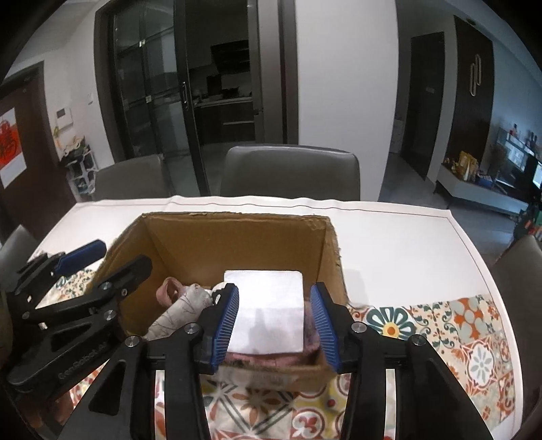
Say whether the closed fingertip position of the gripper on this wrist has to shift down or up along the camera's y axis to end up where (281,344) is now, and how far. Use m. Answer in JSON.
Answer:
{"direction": "down", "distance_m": 0.066}

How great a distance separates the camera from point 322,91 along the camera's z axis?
95.4cm

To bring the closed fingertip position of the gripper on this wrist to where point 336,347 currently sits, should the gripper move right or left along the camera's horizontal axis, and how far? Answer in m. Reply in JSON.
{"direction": "right", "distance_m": 0.024}

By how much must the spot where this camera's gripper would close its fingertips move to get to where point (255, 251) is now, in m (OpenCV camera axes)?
(-0.022, -0.016, 0.112)

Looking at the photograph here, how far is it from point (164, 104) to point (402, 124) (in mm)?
3241

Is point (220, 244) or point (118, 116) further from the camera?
point (118, 116)

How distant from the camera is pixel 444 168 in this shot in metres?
1.634

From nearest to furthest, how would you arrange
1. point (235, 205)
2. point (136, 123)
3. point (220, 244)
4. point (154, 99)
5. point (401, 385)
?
1. point (401, 385)
2. point (220, 244)
3. point (235, 205)
4. point (154, 99)
5. point (136, 123)

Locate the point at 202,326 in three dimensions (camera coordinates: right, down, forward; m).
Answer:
(-0.032, 0.042, 0.083)

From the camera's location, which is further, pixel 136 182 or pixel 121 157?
pixel 121 157

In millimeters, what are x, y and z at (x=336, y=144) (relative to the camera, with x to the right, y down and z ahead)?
(382, -544, 1159)

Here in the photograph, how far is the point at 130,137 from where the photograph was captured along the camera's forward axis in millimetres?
1353

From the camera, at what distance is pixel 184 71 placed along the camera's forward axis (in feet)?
3.218

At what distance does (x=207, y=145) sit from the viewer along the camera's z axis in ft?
10.403

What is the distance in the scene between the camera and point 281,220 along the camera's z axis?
211 millimetres

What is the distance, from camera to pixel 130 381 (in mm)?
45

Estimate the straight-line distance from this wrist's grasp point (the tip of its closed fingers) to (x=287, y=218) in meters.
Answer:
0.096

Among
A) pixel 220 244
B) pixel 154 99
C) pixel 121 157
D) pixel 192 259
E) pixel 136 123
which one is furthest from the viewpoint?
pixel 121 157

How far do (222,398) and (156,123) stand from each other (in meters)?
1.722

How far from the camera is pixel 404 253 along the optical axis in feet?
1.168

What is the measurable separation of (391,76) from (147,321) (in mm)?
1439

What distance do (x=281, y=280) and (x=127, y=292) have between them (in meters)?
0.136

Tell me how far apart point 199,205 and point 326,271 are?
40.9 centimetres

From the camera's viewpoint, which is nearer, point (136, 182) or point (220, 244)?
point (220, 244)

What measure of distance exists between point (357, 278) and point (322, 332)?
0.258m

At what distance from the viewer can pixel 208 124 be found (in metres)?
2.931

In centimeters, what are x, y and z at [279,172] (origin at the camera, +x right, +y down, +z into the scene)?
(1.5, -15.8, 52.8)
